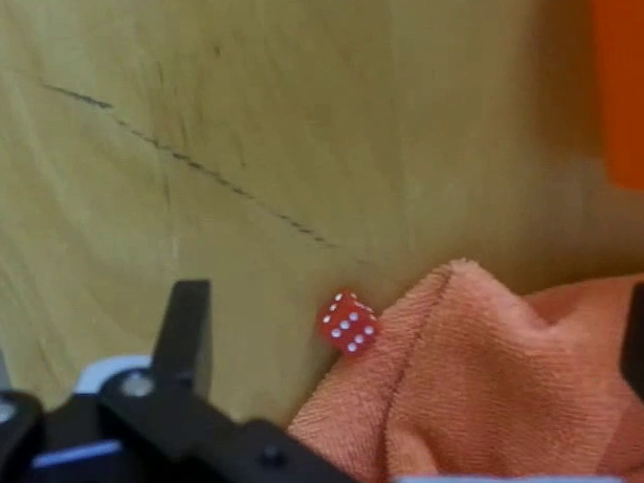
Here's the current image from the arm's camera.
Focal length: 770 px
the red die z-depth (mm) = 253
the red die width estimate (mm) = 19
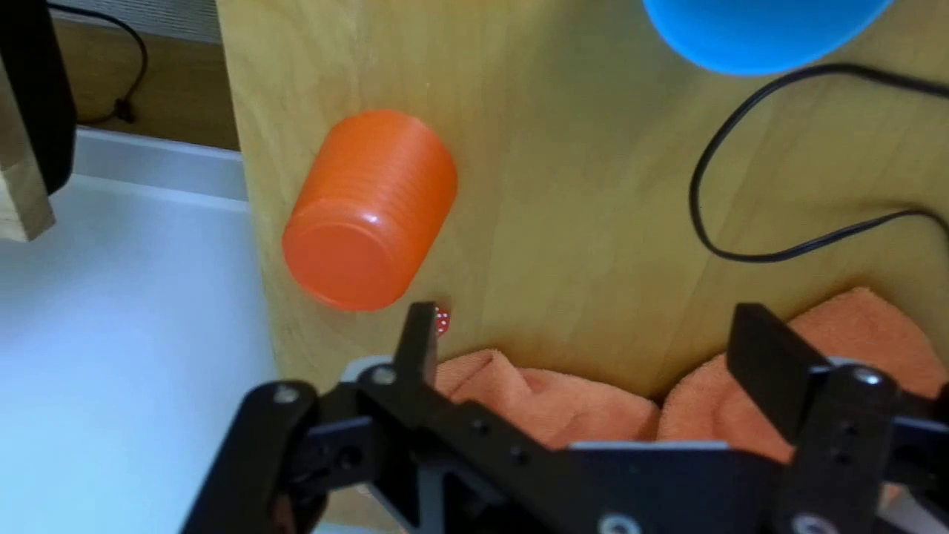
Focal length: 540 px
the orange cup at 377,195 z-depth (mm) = 226
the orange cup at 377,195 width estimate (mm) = 62
